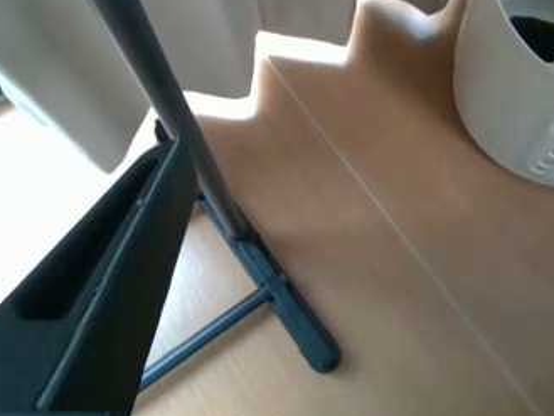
From this vantage point, how far off is point (438,309), in cm? -> 70.6
From this vantage point, how far off is point (497,236), in cm? -> 73.1
From this vantage point, how far off is point (465,177), in cm? -> 76.3
From this vantage point, how far off is point (27,209), in cm? -> 79.4
From this vantage point, how far off is point (521,354), in cm? -> 68.0
From this vantage point, how far off is point (36,246), in cm? -> 77.5
